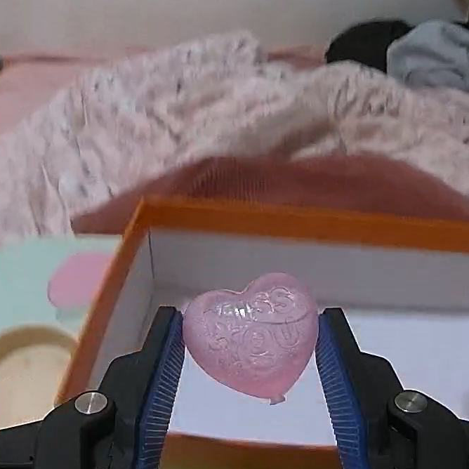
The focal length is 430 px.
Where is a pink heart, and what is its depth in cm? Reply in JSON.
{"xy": [248, 337], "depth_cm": 11.0}
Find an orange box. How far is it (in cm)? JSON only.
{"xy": [387, 227], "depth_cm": 22.3}
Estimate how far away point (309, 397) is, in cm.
20.6
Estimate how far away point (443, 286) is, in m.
0.240
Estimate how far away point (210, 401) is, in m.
0.201
